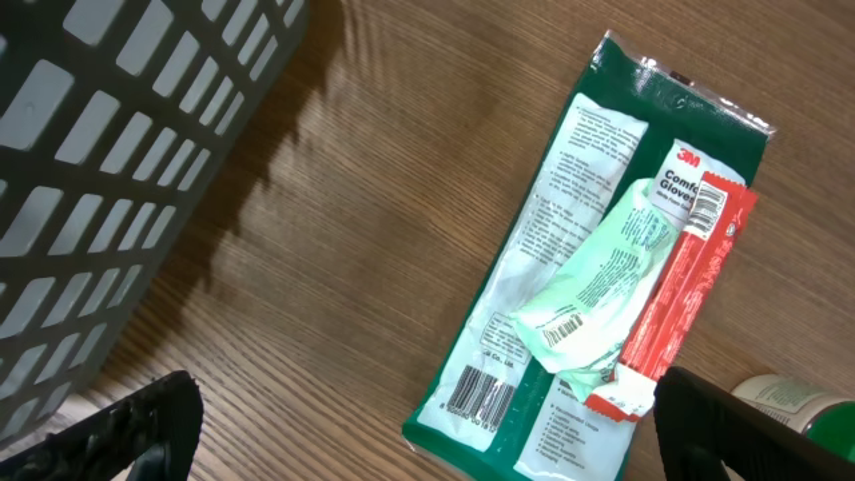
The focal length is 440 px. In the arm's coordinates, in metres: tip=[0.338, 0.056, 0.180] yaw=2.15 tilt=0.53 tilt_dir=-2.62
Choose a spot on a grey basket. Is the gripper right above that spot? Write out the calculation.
Grey basket: at (138, 78)
Spot straight below the gripper: (417, 314)
Offset right in the picture: about -0.112 m
Offset up in the picture: about 0.102 m
Picture right, in the arm's axes = (cos(yaw), sin(yaw)) = (cos(2.15), sin(2.15)) = (-0.547, 0.837)
Picture up, in the arm's axes = (-sin(yaw), cos(yaw)) = (-0.837, -0.547)
Move = offset right * picture right + offset up * picture up = -0.112 * (-0.547, 0.837) + 0.102 * (-0.837, -0.547) = (-0.024, -0.150) m
Target = tip + move = (0.338, 0.056) + (-0.024, -0.150) = (0.314, -0.094) m
Distance to move = sqrt((-0.024)^2 + (-0.150)^2) = 0.152 m
Lined up (within 0.02 m)? 0.152 >= 0.02, so no
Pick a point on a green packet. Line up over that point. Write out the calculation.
Green packet: at (500, 421)
Spot straight below the gripper: (417, 314)
Offset right in the picture: about 0.052 m
Offset up in the picture: about -0.064 m
Picture right, in the arm's axes = (cos(yaw), sin(yaw)) = (cos(2.15), sin(2.15)) = (-0.547, 0.837)
Picture up, in the arm's axes = (-sin(yaw), cos(yaw)) = (-0.837, -0.547)
Move = offset right * picture right + offset up * picture up = 0.052 * (-0.547, 0.837) + (-0.064) * (-0.837, -0.547) = (0.025, 0.079) m
Target = tip + move = (0.338, 0.056) + (0.025, 0.079) = (0.363, 0.135) m
Distance to move = sqrt(0.025^2 + 0.079^2) = 0.083 m
Already lined up (within 0.02 m)? 0.083 >= 0.02, so no
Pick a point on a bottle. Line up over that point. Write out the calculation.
Bottle: at (818, 413)
Spot straight below the gripper: (417, 314)
Offset right in the picture: about 0.218 m
Offset up in the picture: about -0.047 m
Picture right, in the arm's axes = (cos(yaw), sin(yaw)) = (cos(2.15), sin(2.15)) = (-0.547, 0.837)
Picture up, in the arm's axes = (-sin(yaw), cos(yaw)) = (-0.837, -0.547)
Move = offset right * picture right + offset up * picture up = 0.218 * (-0.547, 0.837) + (-0.047) * (-0.837, -0.547) = (-0.080, 0.208) m
Target = tip + move = (0.338, 0.056) + (-0.080, 0.208) = (0.258, 0.264) m
Distance to move = sqrt((-0.080)^2 + 0.208^2) = 0.223 m
Already lined up (within 0.02 m)? 0.223 >= 0.02, so no
